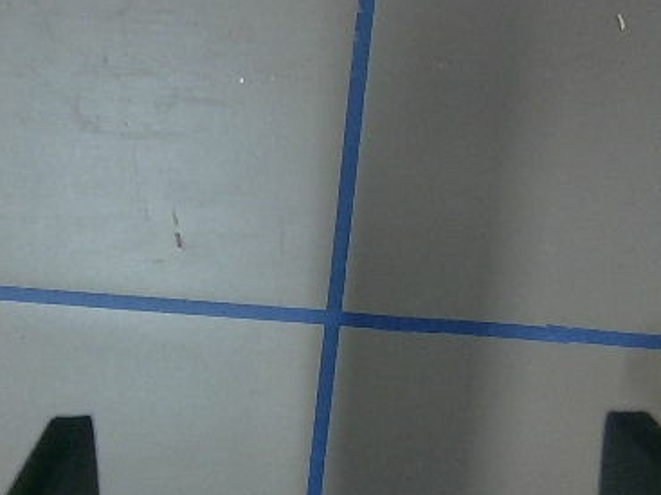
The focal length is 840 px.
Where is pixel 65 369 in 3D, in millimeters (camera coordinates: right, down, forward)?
(-171, 79, 537)

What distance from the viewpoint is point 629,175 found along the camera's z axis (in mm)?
517

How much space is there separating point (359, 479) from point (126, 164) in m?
0.258

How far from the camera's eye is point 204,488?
1.857 ft

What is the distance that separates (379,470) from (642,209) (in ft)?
0.778

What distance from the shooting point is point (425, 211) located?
518mm

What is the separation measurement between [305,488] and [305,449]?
30mm

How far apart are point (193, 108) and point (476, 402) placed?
261 mm

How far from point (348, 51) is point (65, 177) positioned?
0.185 m

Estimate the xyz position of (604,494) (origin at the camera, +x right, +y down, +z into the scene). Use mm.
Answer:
(47, 42, 148)

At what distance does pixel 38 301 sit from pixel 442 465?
284 mm

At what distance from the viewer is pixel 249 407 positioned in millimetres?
551

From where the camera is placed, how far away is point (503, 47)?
49.1 centimetres

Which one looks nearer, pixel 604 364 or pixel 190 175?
pixel 190 175

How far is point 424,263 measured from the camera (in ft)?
1.730

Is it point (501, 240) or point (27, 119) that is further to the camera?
point (501, 240)

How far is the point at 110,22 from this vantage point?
18.76 inches

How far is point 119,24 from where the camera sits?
0.477 m

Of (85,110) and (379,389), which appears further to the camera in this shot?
(379,389)

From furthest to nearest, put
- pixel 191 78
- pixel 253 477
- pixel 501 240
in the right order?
pixel 253 477 → pixel 501 240 → pixel 191 78

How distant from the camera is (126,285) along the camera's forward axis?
523 millimetres

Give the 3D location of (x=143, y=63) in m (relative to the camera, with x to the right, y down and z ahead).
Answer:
(-0.109, -0.107, 0.484)

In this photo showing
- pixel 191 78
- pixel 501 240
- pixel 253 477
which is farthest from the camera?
pixel 253 477
